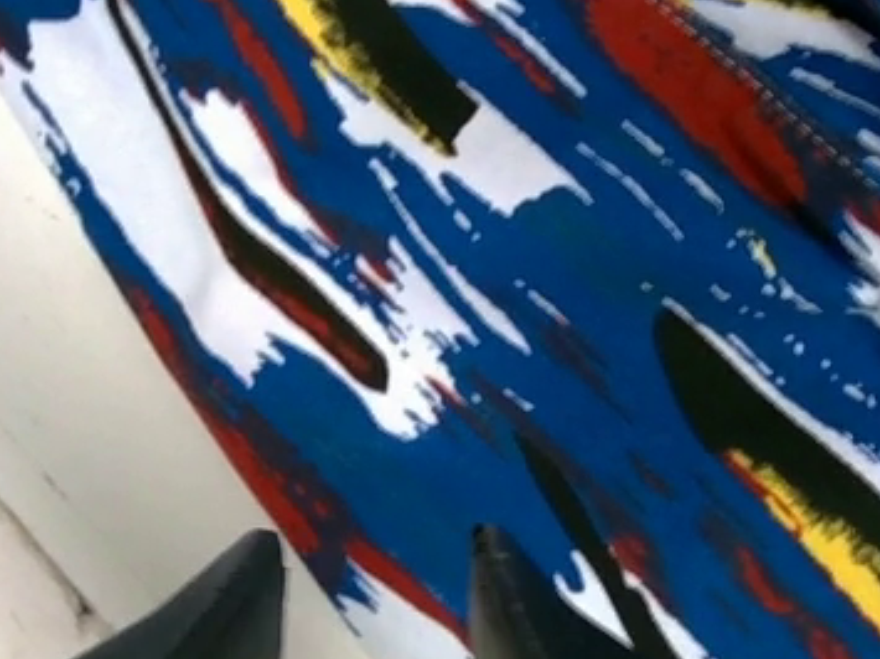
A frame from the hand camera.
What distance is the trousers seen at column 606, row 192 from the camera at? Tell me briefly.
It's about 23.8 centimetres away.
Does reaching the trousers seen at column 606, row 192 mean moving the hand left or right? Tell me briefly.
Looks like right.
